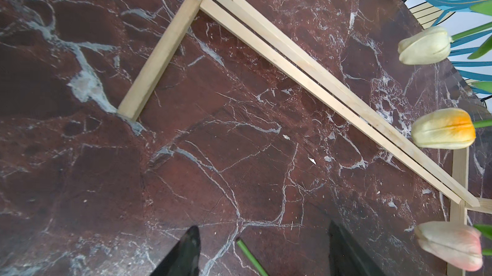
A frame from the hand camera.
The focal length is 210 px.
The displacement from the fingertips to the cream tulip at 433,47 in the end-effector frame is 16 centimeters right, 5 centimeters up and 14 centimeters forward.
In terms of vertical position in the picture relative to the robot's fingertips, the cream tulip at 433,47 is further up.
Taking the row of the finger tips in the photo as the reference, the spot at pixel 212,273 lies below it.
